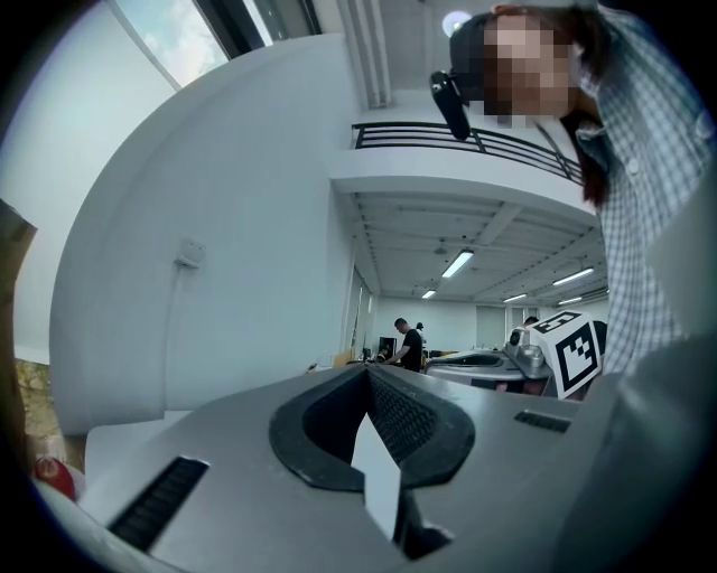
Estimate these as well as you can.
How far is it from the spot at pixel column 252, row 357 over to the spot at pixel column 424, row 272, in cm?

412.5 cm.

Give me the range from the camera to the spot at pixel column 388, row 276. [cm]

490.4 cm.

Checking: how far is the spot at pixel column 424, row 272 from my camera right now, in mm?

4176 mm.

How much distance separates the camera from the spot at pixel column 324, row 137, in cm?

121.0 cm.

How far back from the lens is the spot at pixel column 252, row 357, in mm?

717 mm.

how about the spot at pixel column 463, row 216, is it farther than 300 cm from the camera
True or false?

False.

